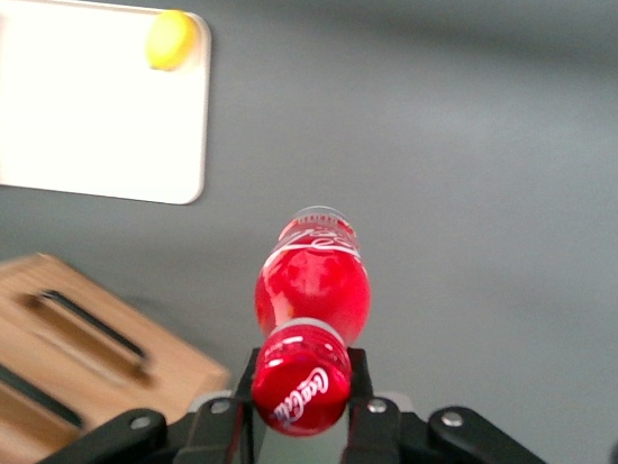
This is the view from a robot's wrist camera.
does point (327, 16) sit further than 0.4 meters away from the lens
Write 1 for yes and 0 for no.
1
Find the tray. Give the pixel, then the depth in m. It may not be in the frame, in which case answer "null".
(89, 101), 0.62 meters
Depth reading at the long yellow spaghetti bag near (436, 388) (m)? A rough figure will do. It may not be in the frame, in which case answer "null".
null
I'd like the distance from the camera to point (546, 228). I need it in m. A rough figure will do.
0.60
